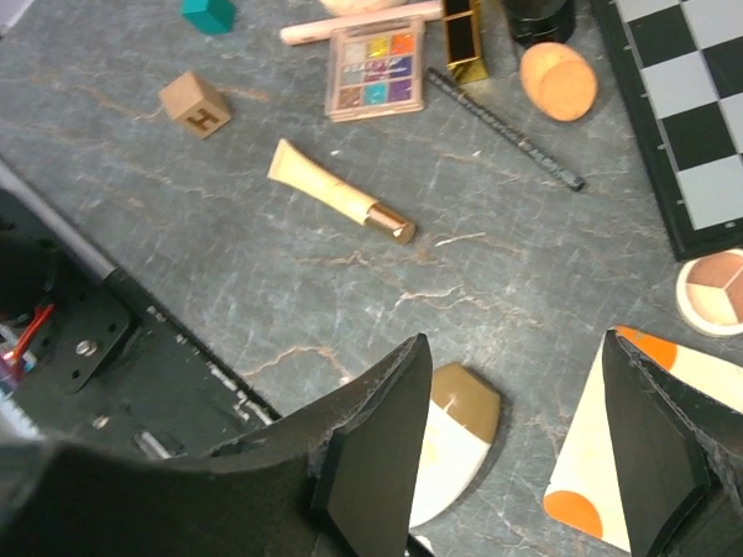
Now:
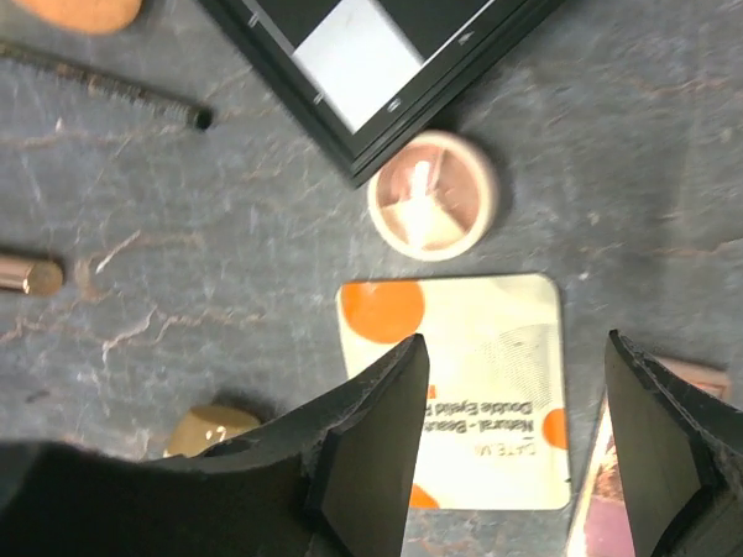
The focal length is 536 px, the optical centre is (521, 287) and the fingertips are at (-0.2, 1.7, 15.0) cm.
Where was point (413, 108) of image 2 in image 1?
[741, 231]
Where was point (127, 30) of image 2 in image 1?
[561, 123]
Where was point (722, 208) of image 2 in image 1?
out of view
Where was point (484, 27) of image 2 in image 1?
out of view
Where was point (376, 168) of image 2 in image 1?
[697, 256]
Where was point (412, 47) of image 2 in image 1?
out of view
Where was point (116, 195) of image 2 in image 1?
[484, 205]
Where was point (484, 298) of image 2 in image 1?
[722, 377]
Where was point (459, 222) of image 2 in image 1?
[737, 314]
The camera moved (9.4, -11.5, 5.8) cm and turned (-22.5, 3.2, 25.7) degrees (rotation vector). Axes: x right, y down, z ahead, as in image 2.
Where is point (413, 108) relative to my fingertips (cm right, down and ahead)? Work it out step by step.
Match in image 1: (741, 231)
Lens distortion: small
With the camera's turn undone = (741, 231) rotated by (22.5, -3.2, -25.7) degrees = (637, -96)
Disparity in x = 637 - 413 = 224 px
Pixels from centre = 637 - 521 = 116 px
Depth = (focal length * move right - pixels from centre * move ahead) / disparity = (536 * 9.4 - 116 * 5.8) / 224 = (5038.4 - 672.8) / 224 = 4365.6 / 224 = 19.5 cm
Right of the camera = (x - centre x) * depth / focal length = (413 - 521) * 19.5 / 536 = -3.9 cm
Down from the camera = (y - centre y) * depth / focal length = (108 - 287) * 19.5 / 536 = -6.5 cm
From the fingertips = (right, down, depth) - fingertips = (-3.9, -6.5, 19.5) - (-0.2, 1.7, 15.0) = (-3.7, -8.2, 4.5) cm
Between the fingers? no
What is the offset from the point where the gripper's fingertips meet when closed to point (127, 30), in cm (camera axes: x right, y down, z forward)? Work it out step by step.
Match in image 1: (561, 123)
Lens distortion: small
With the camera's turn undone = (561, 123) rotated by (22.5, -3.2, -25.7) degrees = (390, -141)
Disparity in x = 390 - 127 = 263 px
Pixels from centre = 390 - 521 = -131 px
Depth = (focal length * move right - pixels from centre * move ahead) / disparity = (536 * 9.4 - (-131) * 5.8) / 263 = (5038.4 - (-759.8)) / 263 = 5798.2 / 263 = 22.0 cm
Right of the camera ~ -16.3 cm
Down from the camera ~ -10.7 cm
From the fingertips = (right, down, depth) - fingertips = (-16.3, -10.7, 22.0) - (-0.2, 1.7, 15.0) = (-16.1, -12.4, 7.0) cm
Between the fingers? no
